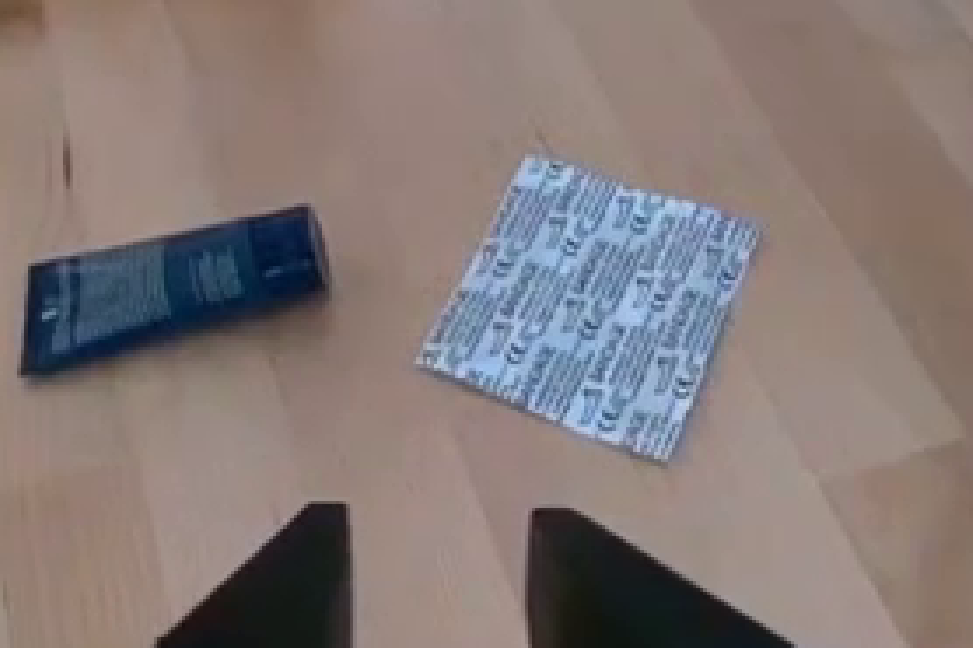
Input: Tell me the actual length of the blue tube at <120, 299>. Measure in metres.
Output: approx. 0.103 m
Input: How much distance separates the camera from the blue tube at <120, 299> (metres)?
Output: approx. 0.364 m
